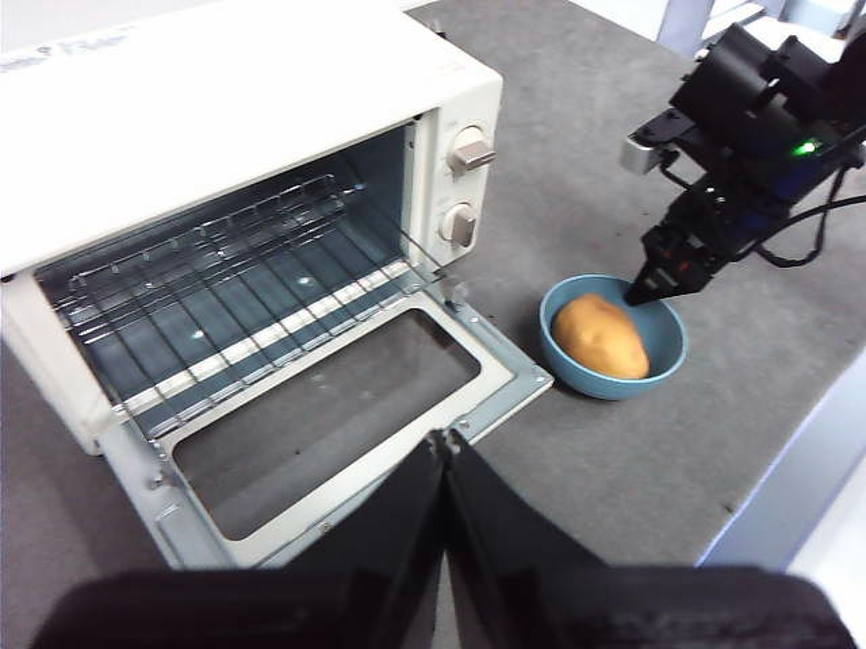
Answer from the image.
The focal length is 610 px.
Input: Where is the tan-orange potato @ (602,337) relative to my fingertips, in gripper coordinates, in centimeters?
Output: right 12.8 centimeters / down 11.2 centimeters / forward 35.6 centimeters
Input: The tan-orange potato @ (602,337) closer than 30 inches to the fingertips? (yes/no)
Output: yes
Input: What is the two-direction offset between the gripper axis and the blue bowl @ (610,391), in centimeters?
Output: right 13.3 centimeters / down 15.1 centimeters
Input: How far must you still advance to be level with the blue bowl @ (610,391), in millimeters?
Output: 337 millimeters
